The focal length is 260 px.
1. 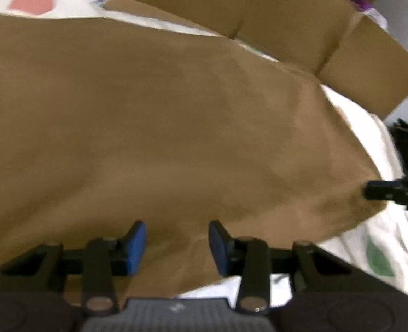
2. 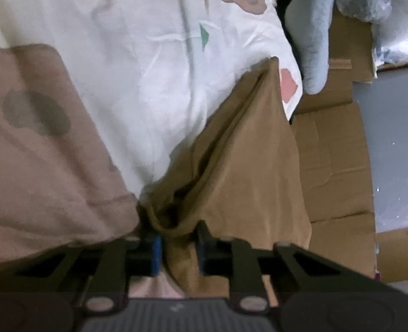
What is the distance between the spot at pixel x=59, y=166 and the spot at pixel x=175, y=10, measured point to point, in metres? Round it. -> 0.16
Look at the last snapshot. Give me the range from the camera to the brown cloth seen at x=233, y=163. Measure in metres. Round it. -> 0.20
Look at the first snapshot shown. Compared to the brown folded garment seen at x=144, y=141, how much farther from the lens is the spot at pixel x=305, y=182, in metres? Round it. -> 0.06
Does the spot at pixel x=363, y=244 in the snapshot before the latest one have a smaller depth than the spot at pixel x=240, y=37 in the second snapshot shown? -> yes
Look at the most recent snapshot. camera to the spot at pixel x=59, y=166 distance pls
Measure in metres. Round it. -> 0.10
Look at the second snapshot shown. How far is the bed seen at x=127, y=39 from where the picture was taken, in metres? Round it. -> 0.14
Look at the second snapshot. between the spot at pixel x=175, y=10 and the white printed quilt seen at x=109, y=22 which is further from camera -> spot at pixel x=175, y=10
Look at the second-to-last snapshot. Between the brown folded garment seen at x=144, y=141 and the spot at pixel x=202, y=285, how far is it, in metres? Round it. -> 0.13
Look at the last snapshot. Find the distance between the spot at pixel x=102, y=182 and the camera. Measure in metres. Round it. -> 0.12
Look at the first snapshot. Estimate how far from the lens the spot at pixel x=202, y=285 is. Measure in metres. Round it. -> 0.18
